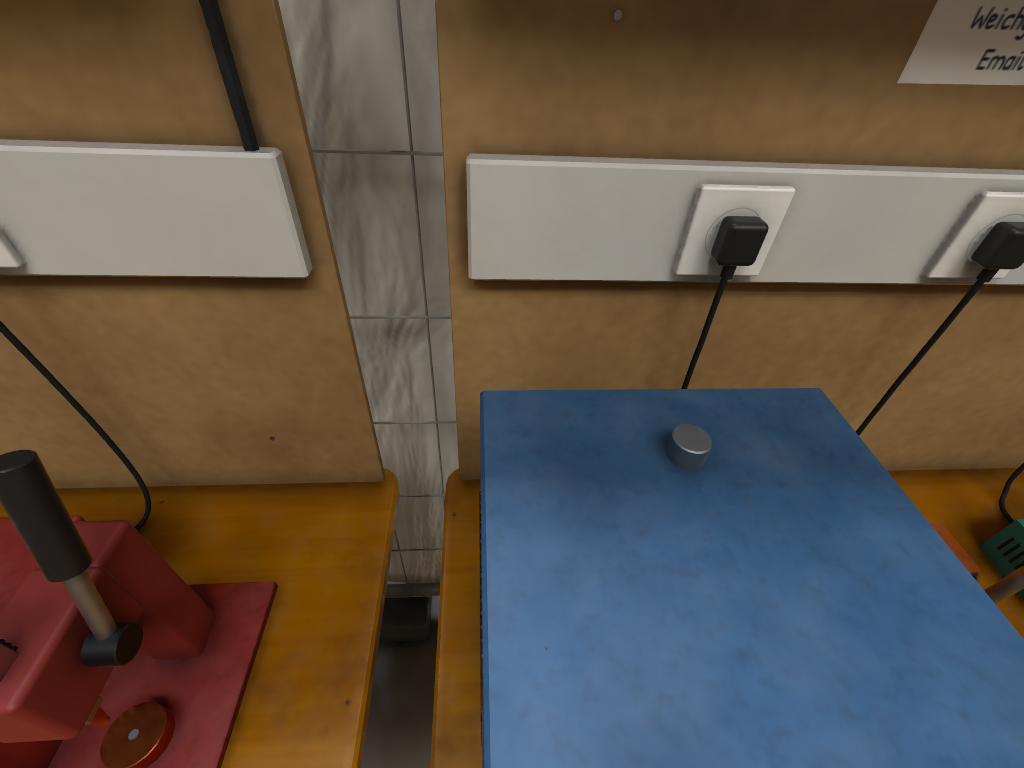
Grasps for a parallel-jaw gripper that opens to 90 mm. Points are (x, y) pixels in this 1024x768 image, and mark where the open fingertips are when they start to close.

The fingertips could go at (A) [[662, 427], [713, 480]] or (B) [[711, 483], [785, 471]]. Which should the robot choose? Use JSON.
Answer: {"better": "A", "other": "misses"}

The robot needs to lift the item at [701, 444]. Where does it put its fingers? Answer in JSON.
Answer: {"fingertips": [[653, 438], [719, 468]]}

